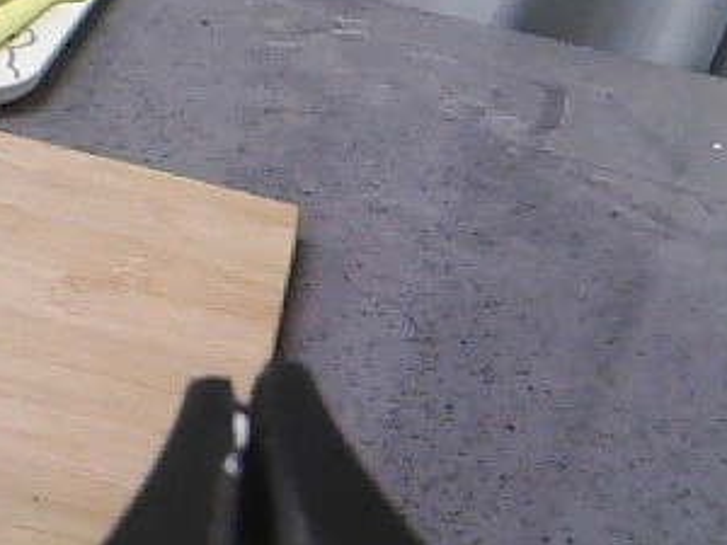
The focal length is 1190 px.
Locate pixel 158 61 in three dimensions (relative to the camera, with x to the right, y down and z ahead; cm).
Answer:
(-10.4, -10.7, 59.4)

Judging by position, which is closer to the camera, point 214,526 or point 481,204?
point 214,526

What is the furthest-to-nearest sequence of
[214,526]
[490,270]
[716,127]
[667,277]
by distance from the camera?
1. [716,127]
2. [667,277]
3. [490,270]
4. [214,526]

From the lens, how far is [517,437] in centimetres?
40.5

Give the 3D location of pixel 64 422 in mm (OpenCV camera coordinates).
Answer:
(-82, 41, 327)

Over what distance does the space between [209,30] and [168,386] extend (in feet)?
1.119

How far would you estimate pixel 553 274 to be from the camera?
0.507m

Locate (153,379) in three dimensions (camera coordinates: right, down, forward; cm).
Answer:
(-6.2, 3.1, 35.3)

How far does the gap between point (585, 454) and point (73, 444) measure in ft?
0.566

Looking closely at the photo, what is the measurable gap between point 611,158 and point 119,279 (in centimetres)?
32.3

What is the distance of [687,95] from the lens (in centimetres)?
74.1

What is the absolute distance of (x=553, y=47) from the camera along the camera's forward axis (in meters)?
0.768

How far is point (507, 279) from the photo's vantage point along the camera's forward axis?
493 mm

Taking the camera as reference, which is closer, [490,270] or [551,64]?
[490,270]

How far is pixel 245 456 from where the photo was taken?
0.097 meters

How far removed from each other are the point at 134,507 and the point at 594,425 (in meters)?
0.349

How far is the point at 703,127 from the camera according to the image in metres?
0.701

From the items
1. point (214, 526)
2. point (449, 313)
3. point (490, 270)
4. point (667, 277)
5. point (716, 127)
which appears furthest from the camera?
point (716, 127)

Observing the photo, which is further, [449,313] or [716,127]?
[716,127]

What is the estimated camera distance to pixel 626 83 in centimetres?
73.8

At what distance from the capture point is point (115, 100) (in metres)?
0.543

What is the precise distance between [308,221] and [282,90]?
0.131 m

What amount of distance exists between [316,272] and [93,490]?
166mm
